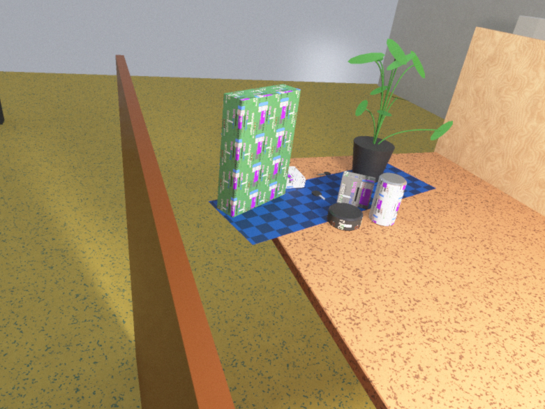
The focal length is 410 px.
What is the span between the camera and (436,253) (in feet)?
3.118

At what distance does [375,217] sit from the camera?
3.351 feet

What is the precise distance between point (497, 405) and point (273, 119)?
2.245 ft

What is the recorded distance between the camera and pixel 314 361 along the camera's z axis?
162.8 cm

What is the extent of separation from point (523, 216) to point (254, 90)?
0.855m

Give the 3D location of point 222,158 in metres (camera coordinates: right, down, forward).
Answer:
(-0.113, -0.106, 0.933)

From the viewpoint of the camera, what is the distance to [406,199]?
46.16 inches

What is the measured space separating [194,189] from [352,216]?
6.252ft

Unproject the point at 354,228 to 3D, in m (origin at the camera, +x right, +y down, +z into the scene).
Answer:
(0.199, 0.058, 0.985)

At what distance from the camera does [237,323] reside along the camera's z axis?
5.761 feet

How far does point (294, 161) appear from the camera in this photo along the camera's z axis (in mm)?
1318

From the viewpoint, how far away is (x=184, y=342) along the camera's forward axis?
277 millimetres

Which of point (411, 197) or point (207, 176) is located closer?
point (411, 197)

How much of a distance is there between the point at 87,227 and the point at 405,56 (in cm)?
186.0

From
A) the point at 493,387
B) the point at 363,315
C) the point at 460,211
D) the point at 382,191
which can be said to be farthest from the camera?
the point at 460,211

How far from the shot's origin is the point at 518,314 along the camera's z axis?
2.610 ft

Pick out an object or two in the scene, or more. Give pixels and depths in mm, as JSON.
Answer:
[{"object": "box", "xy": [255, 146], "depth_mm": 933}, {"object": "can", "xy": [345, 216], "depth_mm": 975}]

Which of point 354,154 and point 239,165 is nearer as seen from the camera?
point 239,165
